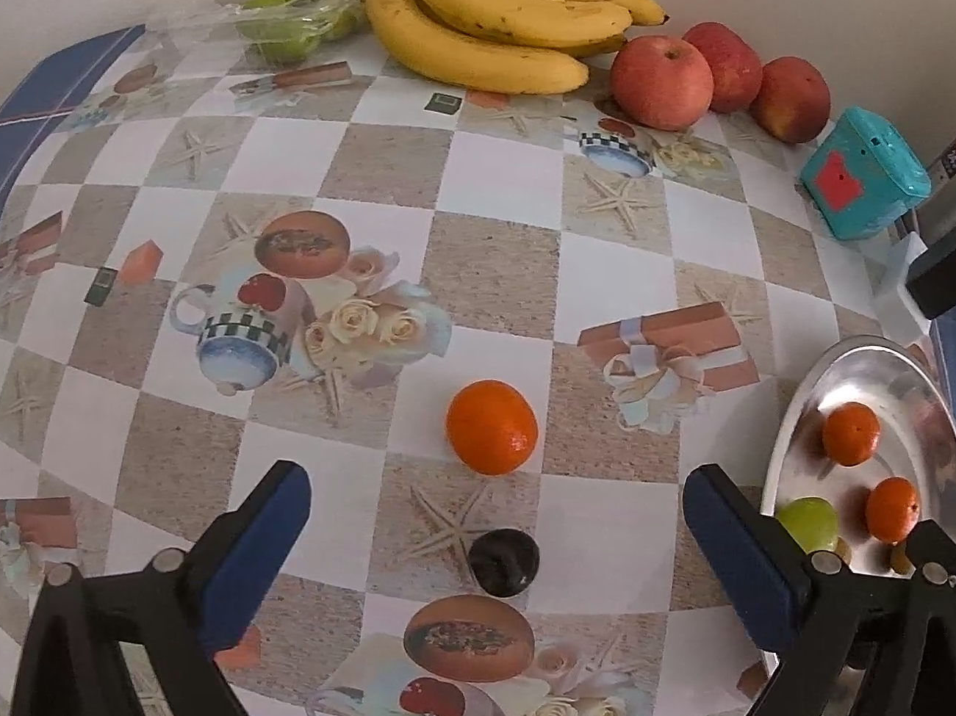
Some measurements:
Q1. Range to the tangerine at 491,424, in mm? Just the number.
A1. 160

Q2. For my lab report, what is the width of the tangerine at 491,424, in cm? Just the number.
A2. 3.2

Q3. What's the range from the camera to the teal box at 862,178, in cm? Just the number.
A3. 22.8

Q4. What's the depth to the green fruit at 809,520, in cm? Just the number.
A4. 15.6

